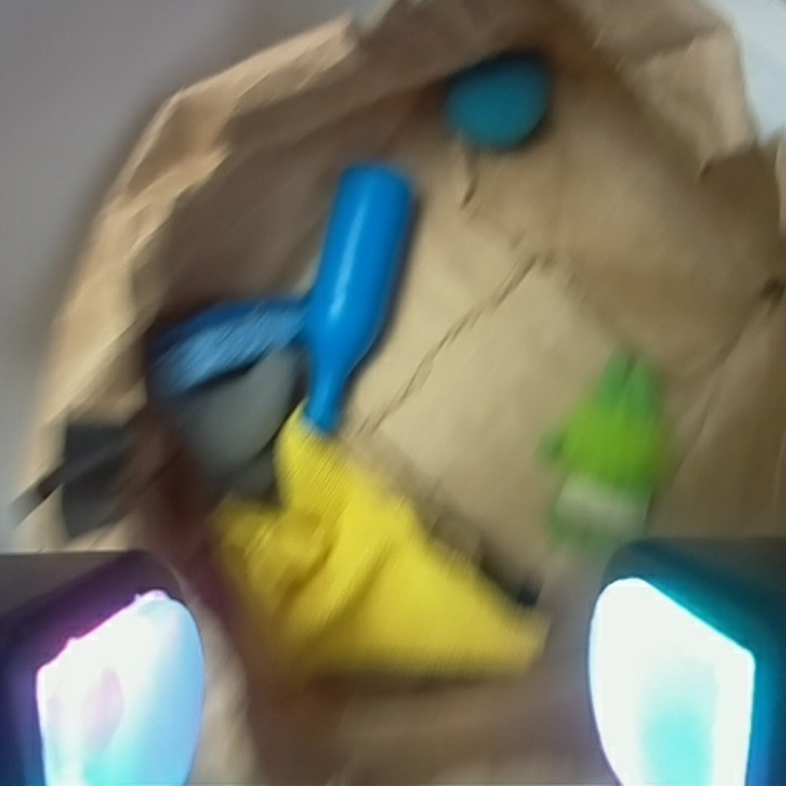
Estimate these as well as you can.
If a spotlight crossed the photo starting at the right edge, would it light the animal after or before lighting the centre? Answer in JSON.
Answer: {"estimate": "before"}
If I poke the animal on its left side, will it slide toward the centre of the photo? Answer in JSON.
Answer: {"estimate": "no"}
